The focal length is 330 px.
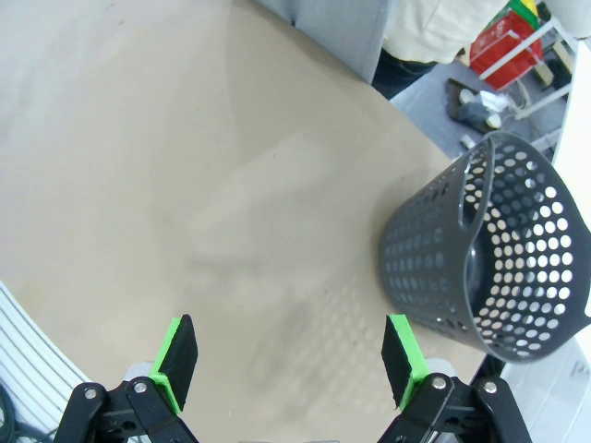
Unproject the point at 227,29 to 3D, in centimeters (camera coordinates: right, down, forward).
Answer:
(-10.9, -32.5, 46.3)

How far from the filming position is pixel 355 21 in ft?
1.310

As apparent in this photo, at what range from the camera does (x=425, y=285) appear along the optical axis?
332mm

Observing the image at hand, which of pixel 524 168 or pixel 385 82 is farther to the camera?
pixel 385 82

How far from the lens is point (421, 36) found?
1.440 feet

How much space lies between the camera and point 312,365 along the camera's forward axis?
0.422 meters

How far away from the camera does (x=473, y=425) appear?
7.8 cm

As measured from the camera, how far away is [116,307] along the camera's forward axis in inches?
14.74

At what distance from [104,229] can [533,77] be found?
298.3 cm

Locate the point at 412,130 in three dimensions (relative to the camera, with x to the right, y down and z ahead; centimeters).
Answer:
(19.1, -16.7, 51.0)

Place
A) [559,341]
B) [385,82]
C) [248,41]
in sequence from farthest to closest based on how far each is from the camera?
[385,82]
[248,41]
[559,341]

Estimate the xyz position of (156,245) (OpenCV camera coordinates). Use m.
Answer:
(-0.174, 0.017, 0.398)

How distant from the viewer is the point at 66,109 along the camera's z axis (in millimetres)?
389

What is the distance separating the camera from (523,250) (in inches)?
16.81

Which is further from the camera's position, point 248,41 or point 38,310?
point 248,41

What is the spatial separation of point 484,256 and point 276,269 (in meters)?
0.345

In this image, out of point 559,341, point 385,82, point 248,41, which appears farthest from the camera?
point 385,82

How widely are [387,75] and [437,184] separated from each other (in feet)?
1.130

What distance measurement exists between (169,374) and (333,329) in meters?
0.356

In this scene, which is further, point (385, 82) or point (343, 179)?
point (385, 82)

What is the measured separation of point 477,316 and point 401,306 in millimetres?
172

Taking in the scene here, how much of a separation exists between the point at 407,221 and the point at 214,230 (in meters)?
0.237

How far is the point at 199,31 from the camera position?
0.453 m
